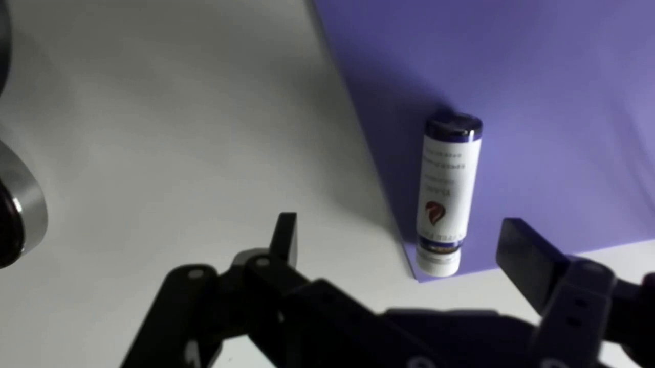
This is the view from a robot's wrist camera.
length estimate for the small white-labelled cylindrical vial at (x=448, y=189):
0.081 metres
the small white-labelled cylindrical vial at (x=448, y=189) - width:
0.023 metres
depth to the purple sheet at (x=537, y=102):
0.164 metres
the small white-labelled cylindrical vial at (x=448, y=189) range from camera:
0.164 metres
